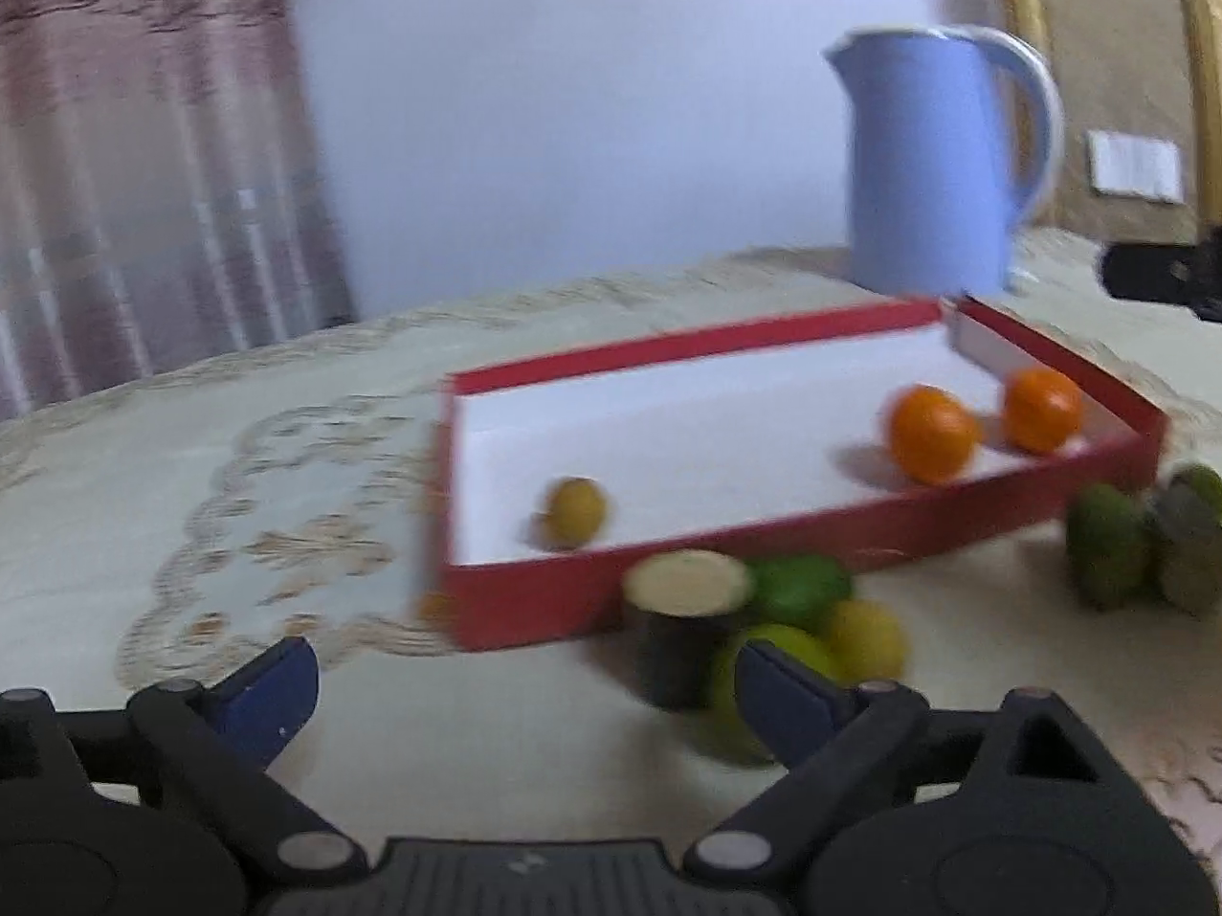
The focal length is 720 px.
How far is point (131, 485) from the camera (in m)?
0.405
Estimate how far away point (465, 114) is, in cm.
112.9
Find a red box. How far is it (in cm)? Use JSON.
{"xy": [697, 430], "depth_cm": 34.3}
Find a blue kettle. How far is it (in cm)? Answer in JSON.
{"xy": [941, 200], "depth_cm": 46.6}
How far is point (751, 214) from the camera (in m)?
1.071
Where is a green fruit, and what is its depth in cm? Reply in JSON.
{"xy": [792, 590], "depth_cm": 19.1}
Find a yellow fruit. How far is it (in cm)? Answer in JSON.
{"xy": [574, 511], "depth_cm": 25.7}
